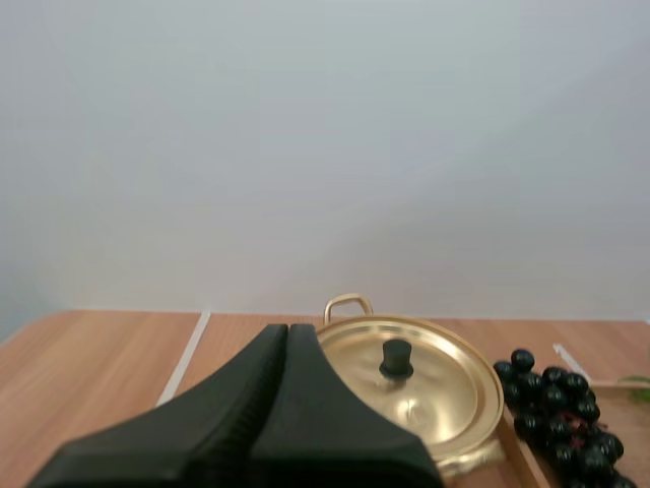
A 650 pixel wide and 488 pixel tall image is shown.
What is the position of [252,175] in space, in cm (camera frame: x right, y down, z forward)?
(-9.0, -7.3, 46.1)

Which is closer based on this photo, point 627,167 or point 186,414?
point 186,414

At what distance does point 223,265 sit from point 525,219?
0.38m

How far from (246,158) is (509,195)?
31.5 cm

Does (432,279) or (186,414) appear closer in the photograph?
(186,414)

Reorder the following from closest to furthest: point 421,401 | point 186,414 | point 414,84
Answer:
point 186,414
point 421,401
point 414,84

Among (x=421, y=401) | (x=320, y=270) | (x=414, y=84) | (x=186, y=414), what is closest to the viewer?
(x=186, y=414)

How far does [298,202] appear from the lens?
476mm

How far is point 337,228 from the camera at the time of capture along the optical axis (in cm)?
48.9

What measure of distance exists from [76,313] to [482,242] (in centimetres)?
53.8

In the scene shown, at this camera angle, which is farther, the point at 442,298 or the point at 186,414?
the point at 442,298

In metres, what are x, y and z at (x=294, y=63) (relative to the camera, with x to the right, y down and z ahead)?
(-0.037, -0.183, 0.412)

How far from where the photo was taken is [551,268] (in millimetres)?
514

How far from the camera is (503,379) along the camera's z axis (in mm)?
366

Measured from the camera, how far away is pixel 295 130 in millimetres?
442

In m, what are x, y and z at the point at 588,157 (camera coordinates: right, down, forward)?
(0.302, -0.095, 0.458)

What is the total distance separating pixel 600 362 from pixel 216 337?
45.8cm

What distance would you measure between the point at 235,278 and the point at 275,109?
8.61 inches

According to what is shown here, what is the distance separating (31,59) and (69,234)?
0.20m

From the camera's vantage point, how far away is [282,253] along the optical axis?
1.644ft

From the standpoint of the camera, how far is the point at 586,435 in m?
0.32

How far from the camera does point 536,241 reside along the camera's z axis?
0.50 metres

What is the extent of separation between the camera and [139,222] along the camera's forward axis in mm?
483
